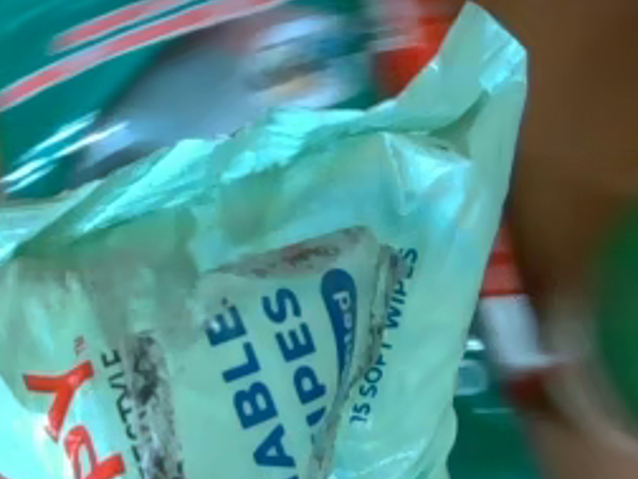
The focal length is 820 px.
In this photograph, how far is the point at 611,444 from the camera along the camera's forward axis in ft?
0.80

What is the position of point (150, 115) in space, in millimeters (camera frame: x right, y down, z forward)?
(-58, -42, 276)

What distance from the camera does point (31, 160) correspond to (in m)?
0.28

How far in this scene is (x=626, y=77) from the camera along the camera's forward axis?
0.862 ft

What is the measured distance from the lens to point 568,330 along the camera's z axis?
250 mm

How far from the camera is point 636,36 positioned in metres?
0.27

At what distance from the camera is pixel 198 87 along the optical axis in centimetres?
27.7

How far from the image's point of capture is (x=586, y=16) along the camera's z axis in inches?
10.55

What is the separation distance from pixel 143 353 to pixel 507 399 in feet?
0.62

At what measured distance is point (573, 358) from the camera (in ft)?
0.81

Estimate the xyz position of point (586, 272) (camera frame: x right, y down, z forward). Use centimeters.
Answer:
(7.9, 1.0, 25.3)

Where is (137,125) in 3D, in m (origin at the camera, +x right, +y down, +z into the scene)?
(-0.062, -0.039, 0.276)

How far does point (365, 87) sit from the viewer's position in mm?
271
